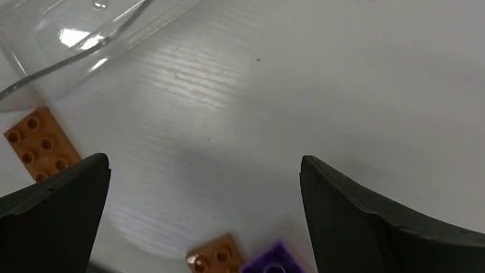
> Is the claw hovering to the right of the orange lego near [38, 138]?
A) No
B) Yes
B) Yes
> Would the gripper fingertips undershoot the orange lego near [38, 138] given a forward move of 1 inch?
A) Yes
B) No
A) Yes
